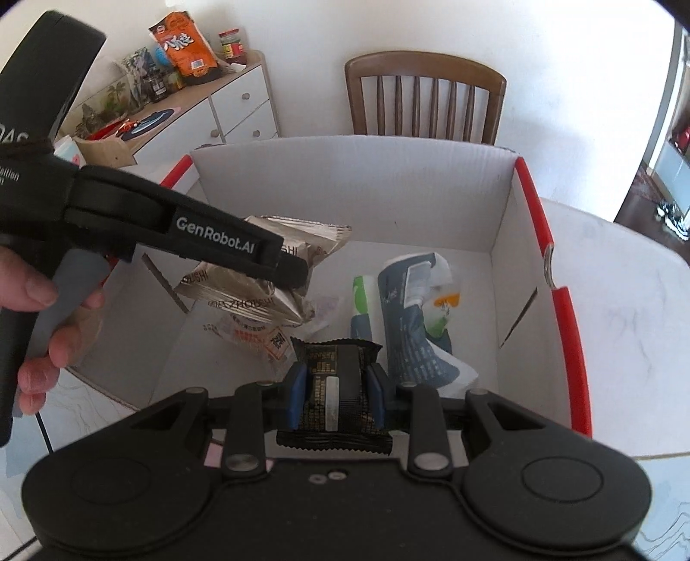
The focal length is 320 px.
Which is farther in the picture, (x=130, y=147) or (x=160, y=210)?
(x=130, y=147)

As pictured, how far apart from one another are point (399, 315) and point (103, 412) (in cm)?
27.4

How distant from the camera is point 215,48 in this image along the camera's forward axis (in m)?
0.743

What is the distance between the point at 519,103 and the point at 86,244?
1.032 m

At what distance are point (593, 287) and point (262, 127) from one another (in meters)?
1.012

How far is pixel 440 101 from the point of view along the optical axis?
30.97 inches

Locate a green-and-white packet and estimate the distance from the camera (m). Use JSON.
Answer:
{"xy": [361, 298], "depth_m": 0.227}

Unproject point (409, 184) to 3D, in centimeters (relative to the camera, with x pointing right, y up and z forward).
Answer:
(5.6, 8.6, 23.8)

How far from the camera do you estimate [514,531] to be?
3.5 cm

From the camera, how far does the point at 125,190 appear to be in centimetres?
7.7

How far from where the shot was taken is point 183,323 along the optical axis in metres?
0.268

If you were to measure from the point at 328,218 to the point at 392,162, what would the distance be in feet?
0.271

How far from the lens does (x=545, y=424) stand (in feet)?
0.205

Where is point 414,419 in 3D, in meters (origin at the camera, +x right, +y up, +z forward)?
(0.019, -0.031, 0.074)

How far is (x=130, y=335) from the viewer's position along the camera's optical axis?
0.666 feet

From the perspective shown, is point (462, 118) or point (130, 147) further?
point (462, 118)

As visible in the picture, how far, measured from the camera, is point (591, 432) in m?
0.088

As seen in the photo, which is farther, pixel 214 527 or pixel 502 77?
pixel 502 77
